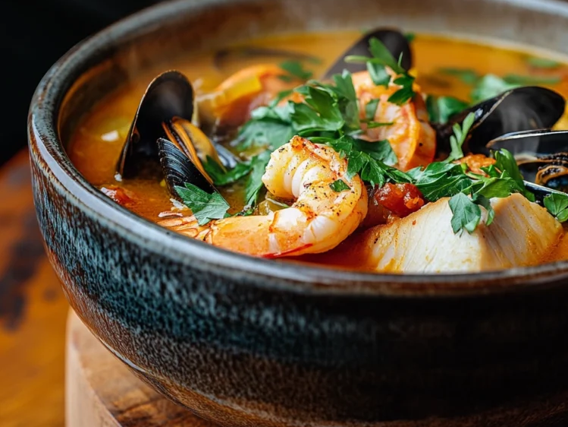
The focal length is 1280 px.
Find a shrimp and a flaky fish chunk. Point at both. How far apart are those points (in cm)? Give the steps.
Shrimp: pixel (295, 221), depth ≈ 30.6 cm
Flaky fish chunk: pixel (464, 248), depth ≈ 30.6 cm
Difference in the image plane ≈ 4.1 cm
Depth difference = 30.6 − 30.6 = 0.0 cm
Total distance = √(difference in the image plane² + depth difference²) = √(4.1² + 0.0²) = 4.1 cm
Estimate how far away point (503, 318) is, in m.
0.273
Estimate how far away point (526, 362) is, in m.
0.281
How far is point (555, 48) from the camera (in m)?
0.459
